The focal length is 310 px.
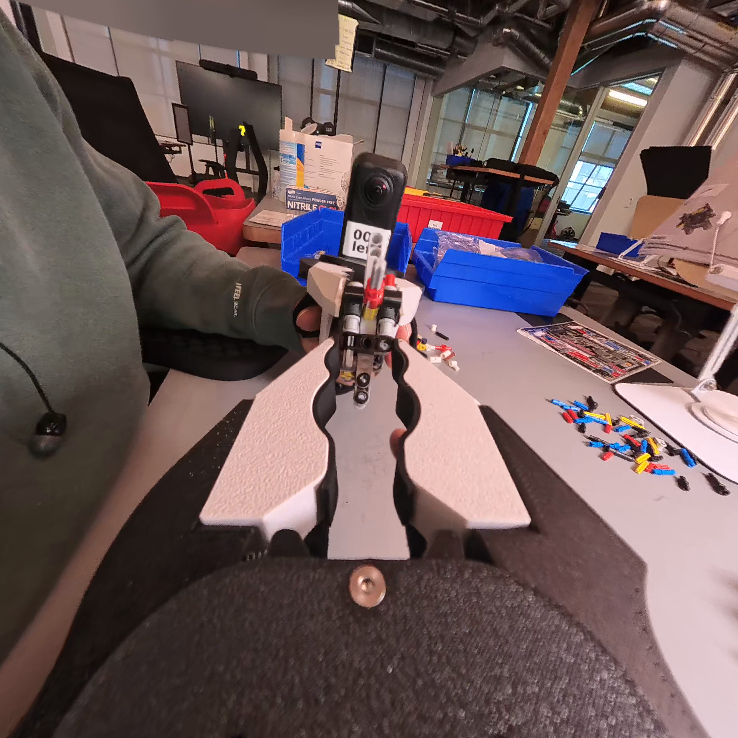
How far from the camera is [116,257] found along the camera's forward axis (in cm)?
23.0

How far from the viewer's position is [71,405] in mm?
183

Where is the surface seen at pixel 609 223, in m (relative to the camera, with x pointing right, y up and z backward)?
(3.400, 2.059, -4.371)

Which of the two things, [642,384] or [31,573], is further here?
[642,384]

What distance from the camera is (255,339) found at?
336 mm

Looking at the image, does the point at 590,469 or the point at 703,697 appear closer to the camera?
the point at 703,697

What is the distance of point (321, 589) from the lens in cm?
4.9

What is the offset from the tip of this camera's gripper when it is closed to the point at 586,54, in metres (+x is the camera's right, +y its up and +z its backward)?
(2.677, 3.858, -3.654)

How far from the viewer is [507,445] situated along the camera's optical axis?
80mm

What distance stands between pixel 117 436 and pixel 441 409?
228mm

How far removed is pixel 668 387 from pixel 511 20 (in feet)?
18.964

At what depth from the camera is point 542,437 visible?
0.317 m

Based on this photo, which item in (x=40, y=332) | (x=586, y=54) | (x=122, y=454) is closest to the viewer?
(x=40, y=332)

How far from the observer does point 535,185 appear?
3.124 m

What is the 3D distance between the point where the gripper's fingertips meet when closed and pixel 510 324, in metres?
0.500

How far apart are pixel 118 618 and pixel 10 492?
163mm

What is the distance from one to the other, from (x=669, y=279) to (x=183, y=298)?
78.19 inches

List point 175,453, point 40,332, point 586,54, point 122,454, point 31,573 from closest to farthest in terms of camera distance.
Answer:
point 31,573 < point 40,332 < point 122,454 < point 175,453 < point 586,54

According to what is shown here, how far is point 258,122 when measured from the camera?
4.539m

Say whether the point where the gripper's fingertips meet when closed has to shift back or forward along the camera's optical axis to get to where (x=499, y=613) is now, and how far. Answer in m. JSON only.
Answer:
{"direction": "back", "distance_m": 0.106}

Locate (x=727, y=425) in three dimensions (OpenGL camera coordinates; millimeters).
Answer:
(432, -68, -373)

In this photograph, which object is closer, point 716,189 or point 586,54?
point 716,189

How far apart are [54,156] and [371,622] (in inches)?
11.58

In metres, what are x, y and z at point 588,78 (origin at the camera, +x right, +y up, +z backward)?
(3.147, 4.154, -4.436)

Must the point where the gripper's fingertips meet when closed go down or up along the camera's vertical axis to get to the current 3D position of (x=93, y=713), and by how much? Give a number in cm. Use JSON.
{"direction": "down", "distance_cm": 5.7}

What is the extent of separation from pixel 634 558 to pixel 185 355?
408mm

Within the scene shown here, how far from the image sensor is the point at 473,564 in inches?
2.06
